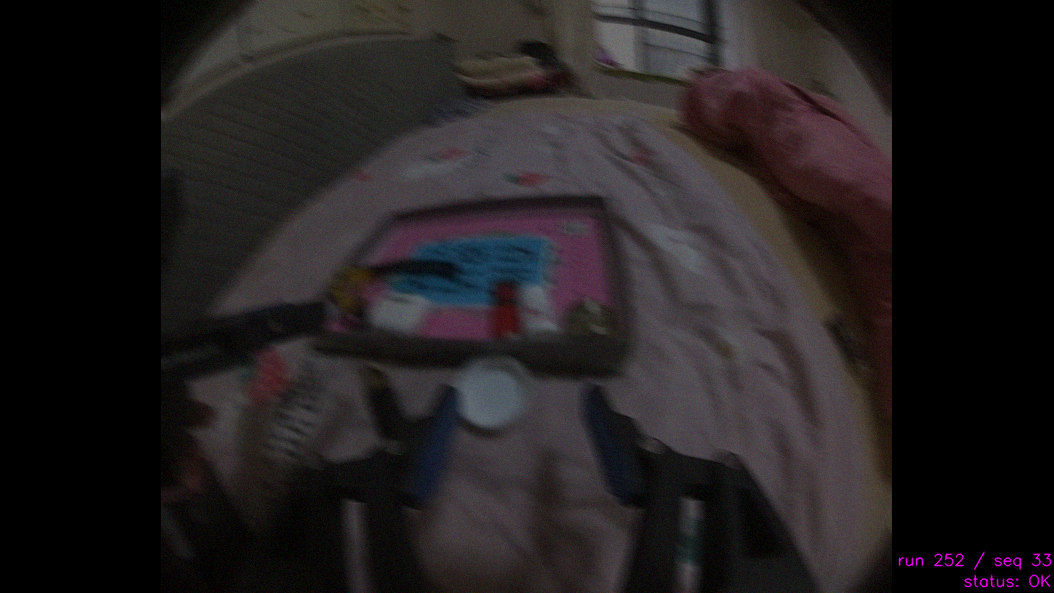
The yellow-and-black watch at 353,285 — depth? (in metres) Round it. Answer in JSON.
{"estimate_m": 0.26}
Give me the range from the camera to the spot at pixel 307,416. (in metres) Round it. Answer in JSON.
{"estimate_m": 0.19}
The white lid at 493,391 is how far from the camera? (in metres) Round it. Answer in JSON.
{"estimate_m": 0.18}
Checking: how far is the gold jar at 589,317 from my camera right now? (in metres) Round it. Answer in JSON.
{"estimate_m": 0.18}
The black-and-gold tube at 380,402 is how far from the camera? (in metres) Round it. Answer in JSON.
{"estimate_m": 0.18}
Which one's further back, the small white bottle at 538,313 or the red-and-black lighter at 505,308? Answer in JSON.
{"estimate": "red-and-black lighter"}
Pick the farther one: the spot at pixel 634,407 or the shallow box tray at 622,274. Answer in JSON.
{"estimate": "shallow box tray at 622,274"}
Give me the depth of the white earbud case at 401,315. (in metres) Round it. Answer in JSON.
{"estimate_m": 0.22}
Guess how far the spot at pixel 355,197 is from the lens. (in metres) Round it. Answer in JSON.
{"estimate_m": 0.49}
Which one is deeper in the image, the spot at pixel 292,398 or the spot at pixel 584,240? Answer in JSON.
{"estimate": "spot at pixel 584,240"}
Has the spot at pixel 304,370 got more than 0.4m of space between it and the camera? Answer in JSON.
{"estimate": false}
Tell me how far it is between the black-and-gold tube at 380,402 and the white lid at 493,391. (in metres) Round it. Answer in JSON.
{"estimate_m": 0.09}
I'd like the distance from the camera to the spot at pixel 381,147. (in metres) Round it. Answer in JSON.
{"estimate_m": 0.83}
